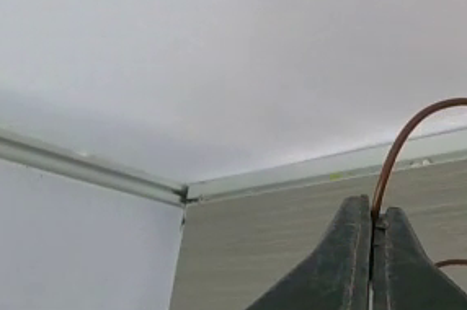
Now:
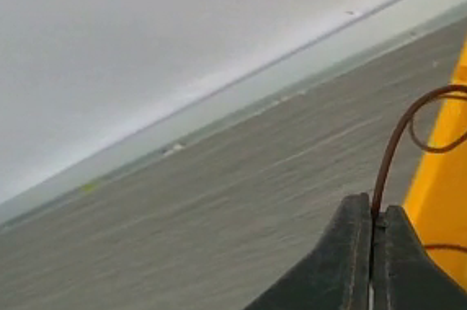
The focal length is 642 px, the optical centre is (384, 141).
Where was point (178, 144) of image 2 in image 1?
[427, 160]
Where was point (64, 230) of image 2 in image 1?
[308, 205]
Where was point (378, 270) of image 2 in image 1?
on the gripper
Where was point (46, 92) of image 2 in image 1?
[357, 94]
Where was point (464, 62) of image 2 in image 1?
out of view
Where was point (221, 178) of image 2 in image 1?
[464, 195]
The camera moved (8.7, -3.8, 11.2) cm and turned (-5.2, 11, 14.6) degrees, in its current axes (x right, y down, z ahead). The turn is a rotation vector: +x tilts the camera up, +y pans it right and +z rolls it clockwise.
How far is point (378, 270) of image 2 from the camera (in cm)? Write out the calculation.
Same point in image 1: it moves with the camera, so can't triangulate
Estimated depth ~ 10.3 cm
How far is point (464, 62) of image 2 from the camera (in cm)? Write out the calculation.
Same point in image 1: out of view, so can't triangulate
Estimated depth ~ 29.1 cm
